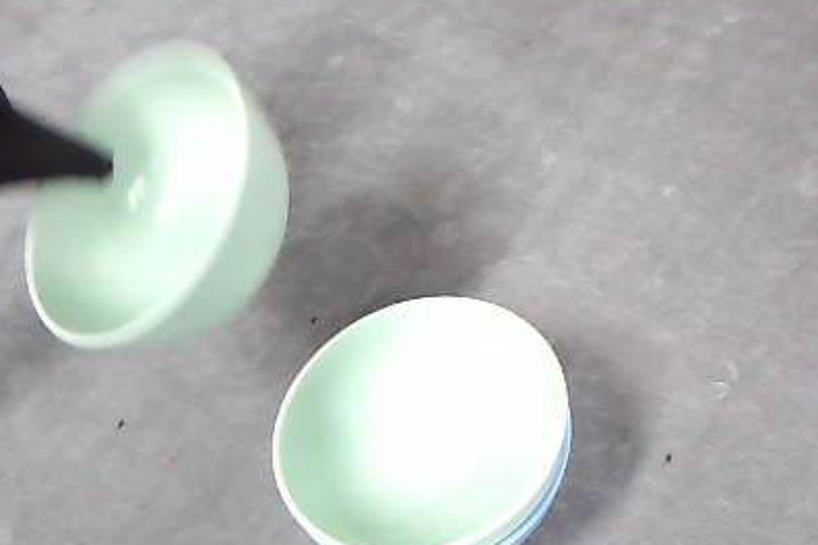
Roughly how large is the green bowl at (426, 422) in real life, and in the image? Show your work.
Actual size ~ 13.6 cm
Edges: (296, 519), (550, 350)
Apparent size = sqrt((550 - 296)**2 + (519 - 350)**2) = 305 px
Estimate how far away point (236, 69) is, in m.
0.65
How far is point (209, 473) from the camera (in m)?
0.50
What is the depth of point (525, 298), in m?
0.52
